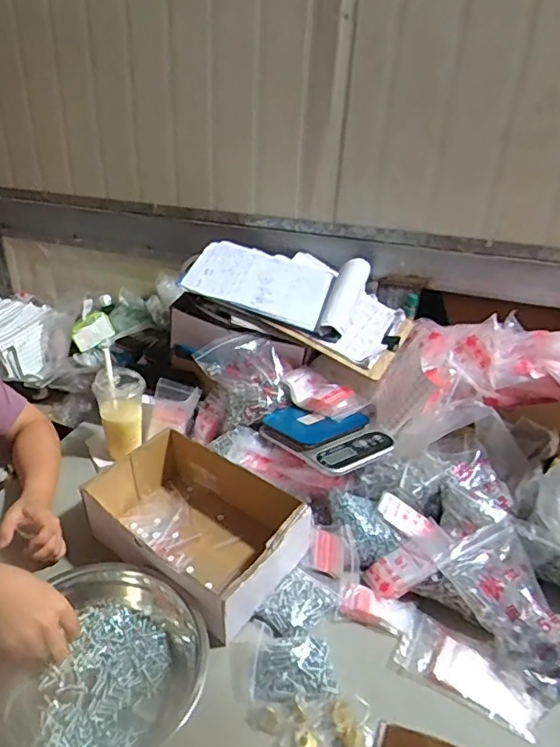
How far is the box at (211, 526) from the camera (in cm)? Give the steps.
Edges: (99, 472), (257, 610)
Physical span ≈ 31.6 cm
Apparent span = sqrt((257 - 99)^2 + (610 - 472)^2) = 210 px
Focal length ≈ 550 px
Depth = focal length * physical span / apparent span = 550 * 31.6 / 210 = 82.8 cm
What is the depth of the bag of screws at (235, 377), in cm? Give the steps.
Edges: (225, 337), (259, 421)
Physical span ≈ 16.7 cm
Apparent span = sqrt((259 - 225)^2 + (421 - 337)^2) = 91 px
Depth = focal length * physical span / apparent span = 550 * 16.7 / 91 = 100.9 cm
